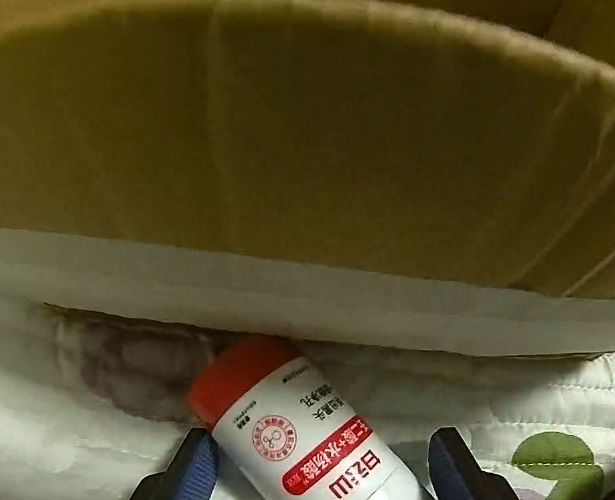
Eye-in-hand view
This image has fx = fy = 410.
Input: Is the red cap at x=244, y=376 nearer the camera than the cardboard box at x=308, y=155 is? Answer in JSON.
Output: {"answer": false}
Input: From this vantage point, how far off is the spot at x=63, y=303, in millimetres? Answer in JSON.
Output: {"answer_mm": 104}
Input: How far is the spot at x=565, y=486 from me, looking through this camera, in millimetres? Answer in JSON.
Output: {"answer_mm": 99}
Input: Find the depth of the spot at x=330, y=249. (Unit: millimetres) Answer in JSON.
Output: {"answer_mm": 67}
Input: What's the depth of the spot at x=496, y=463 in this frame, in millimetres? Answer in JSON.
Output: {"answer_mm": 106}
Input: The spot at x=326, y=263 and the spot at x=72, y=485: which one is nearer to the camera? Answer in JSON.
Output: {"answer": "spot at x=326, y=263"}
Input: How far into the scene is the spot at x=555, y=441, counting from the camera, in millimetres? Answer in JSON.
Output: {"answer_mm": 108}
